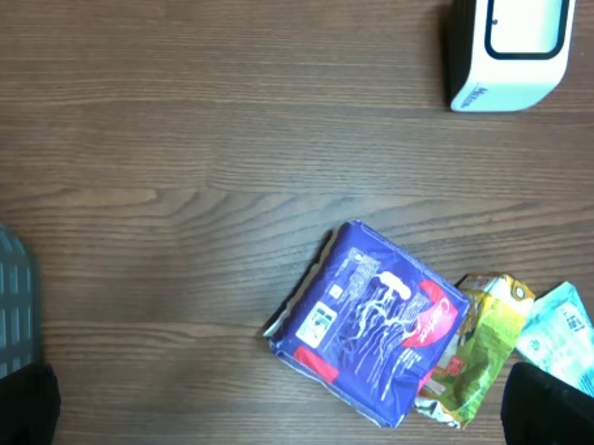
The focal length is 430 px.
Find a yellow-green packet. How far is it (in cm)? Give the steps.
Pixel: (482, 345)
Edge pixels: (441, 420), (504, 274)
Size in pixels = √((504 − 441)² + (420 − 274)²) = 159 px
Actual size ≈ 13.3 cm
Depth = focal length × actual size ÷ size in pixels = 430 × 13.3 ÷ 159 = 36.0 cm
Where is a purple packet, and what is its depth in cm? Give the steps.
Pixel: (359, 333)
Edge pixels: (327, 387), (413, 258)
Size in pixels = √((413 − 327)² + (387 − 258)²) = 155 px
Actual size ≈ 12.5 cm
Depth = focal length × actual size ÷ size in pixels = 430 × 12.5 ÷ 155 = 34.7 cm
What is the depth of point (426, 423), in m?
0.39
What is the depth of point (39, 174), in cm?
39.7
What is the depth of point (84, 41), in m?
0.41
